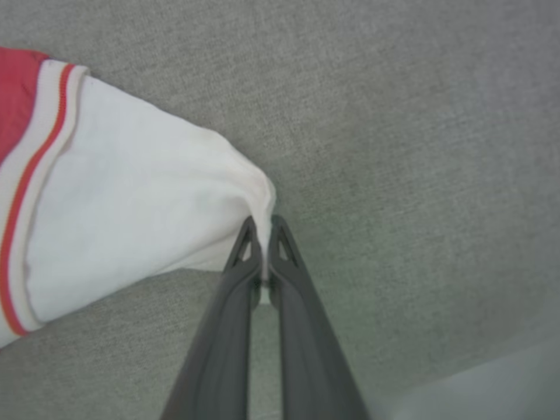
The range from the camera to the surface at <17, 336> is 114mm.
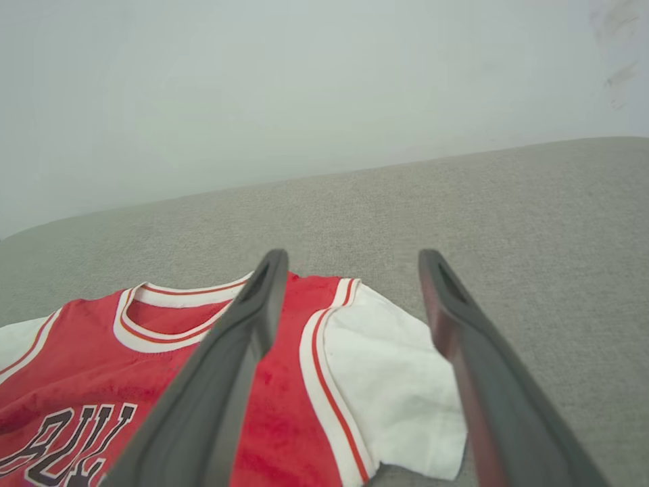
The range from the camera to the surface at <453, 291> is 88mm.
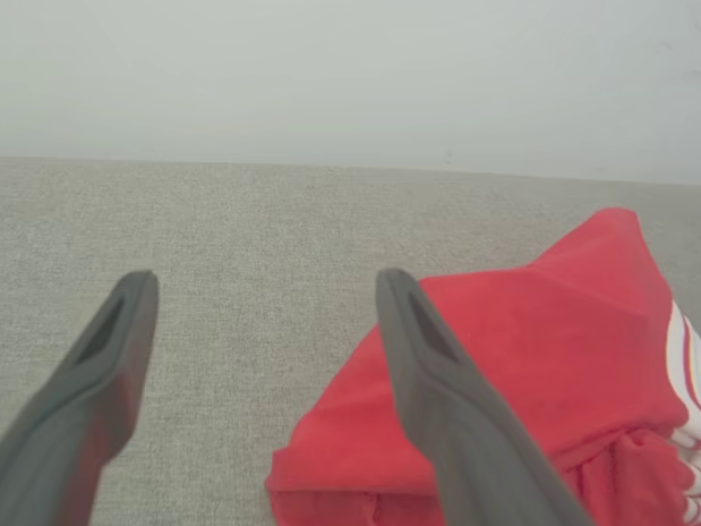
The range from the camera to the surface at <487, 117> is 663mm.
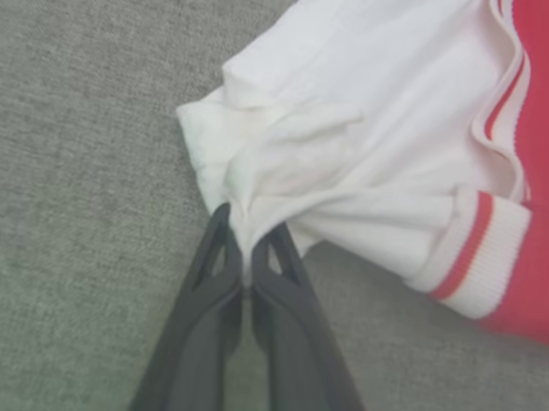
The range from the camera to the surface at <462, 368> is 127mm.
